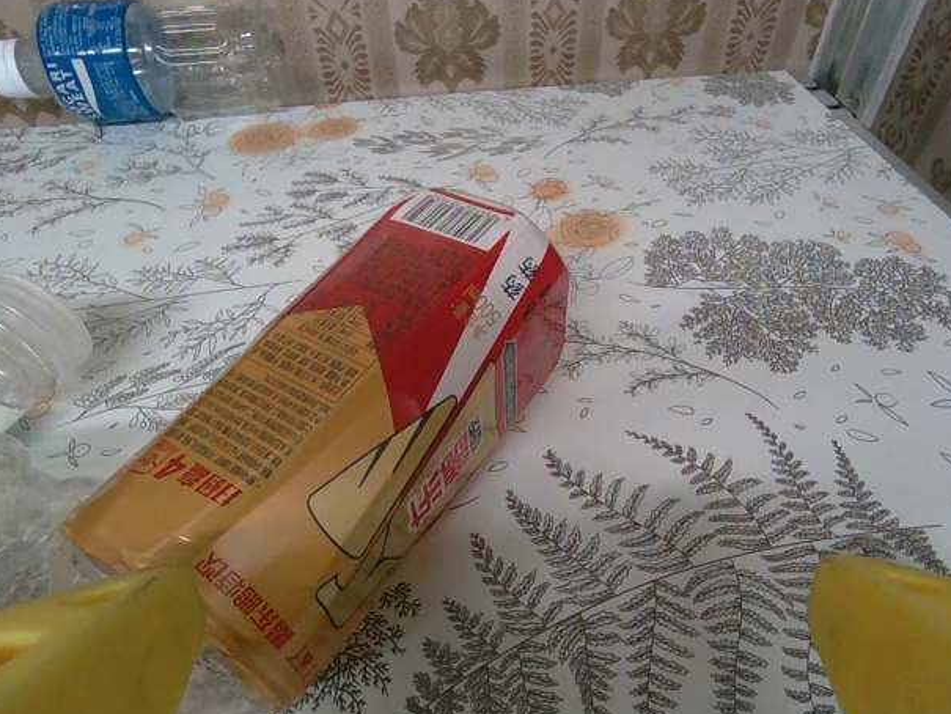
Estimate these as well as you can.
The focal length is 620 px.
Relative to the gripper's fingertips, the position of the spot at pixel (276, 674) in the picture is lower.
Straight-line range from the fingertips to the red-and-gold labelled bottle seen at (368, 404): 2.4 inches.
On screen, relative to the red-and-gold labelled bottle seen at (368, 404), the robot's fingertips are lower.
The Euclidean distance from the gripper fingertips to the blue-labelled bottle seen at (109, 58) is 14.8 inches.
